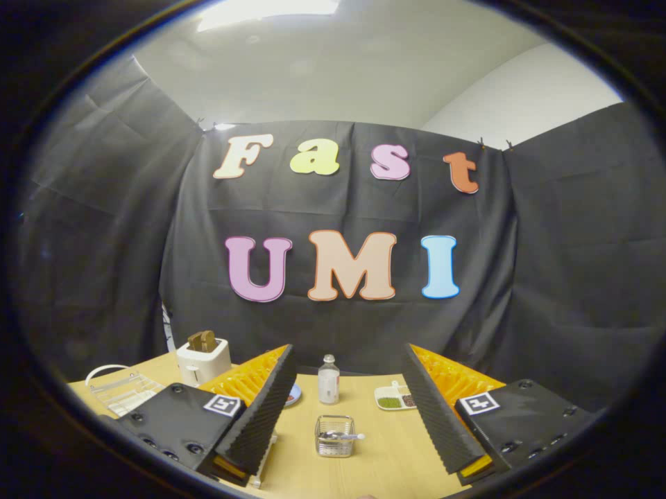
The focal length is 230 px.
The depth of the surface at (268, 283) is 910 millimeters.
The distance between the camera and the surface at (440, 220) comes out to 970 millimeters.
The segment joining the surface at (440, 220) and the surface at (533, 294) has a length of 616 millimeters.
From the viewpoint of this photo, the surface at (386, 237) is 943 millimeters away.
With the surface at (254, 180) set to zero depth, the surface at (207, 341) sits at -475 millimeters.
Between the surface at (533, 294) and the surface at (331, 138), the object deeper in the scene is the surface at (331, 138).
